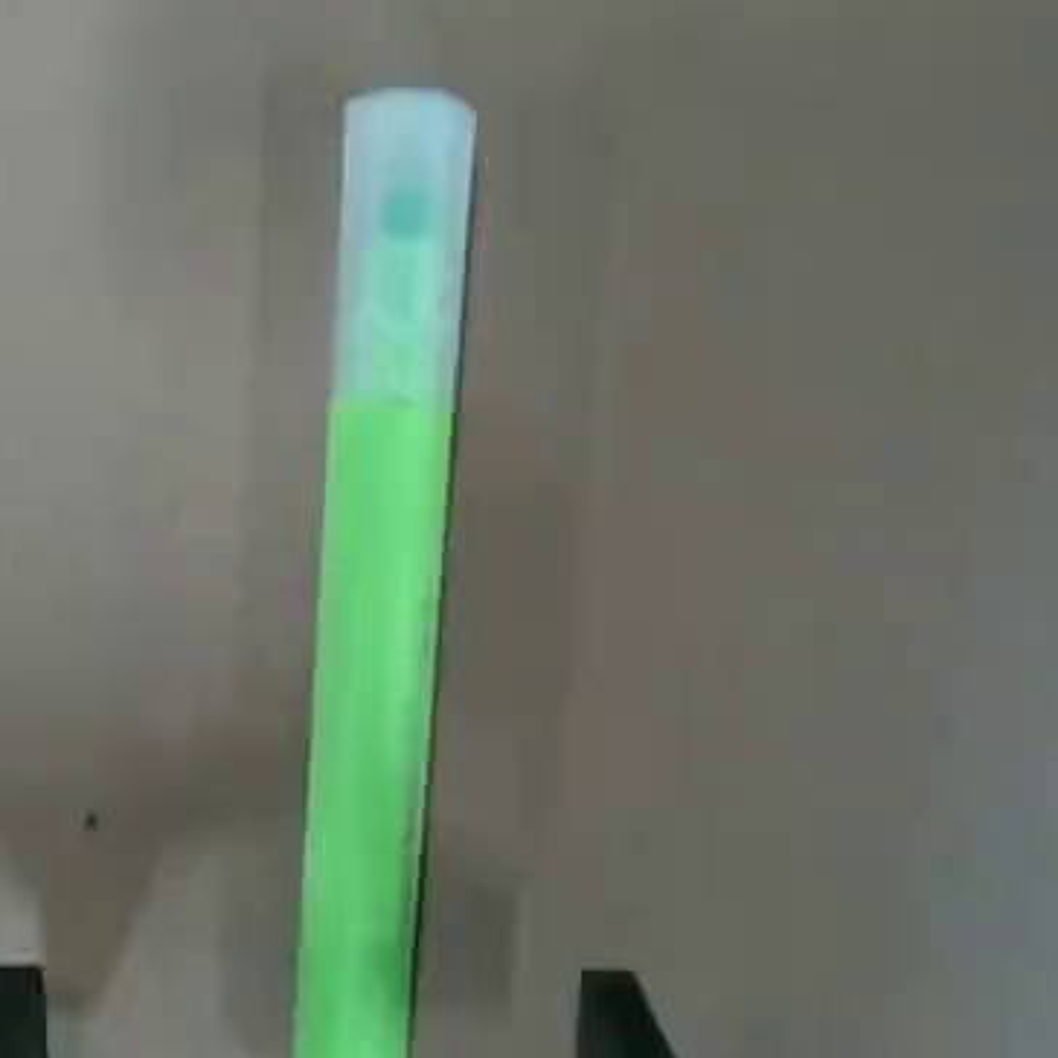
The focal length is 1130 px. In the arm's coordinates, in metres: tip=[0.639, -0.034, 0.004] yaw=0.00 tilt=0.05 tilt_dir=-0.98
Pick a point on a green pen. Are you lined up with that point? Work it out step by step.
Green pen: at (376, 606)
Spot straight below the gripper: (317, 1003)
Error right in the image: about 0.009 m
Error up in the image: about 0.056 m
Image right, in the arm's axes = (cos(yaw), sin(yaw)) = (cos(0.00), sin(0.00)) = (1.000, 0.000)
Image up, in the arm's axes = (-sin(yaw), cos(yaw)) = (0.000, 1.000)
Move = error right * image right + error up * image up = 0.009 * (1.000, 0.000) + 0.056 * (0.000, 1.000) = (0.009, 0.056) m
Target = tip + move = (0.639, -0.034) + (0.009, 0.056) = (0.648, 0.022) m
Distance to move = sqrt(0.009^2 + 0.056^2) = 0.057 m
Lined up (within 0.02 m)? 0.057 >= 0.02, so no
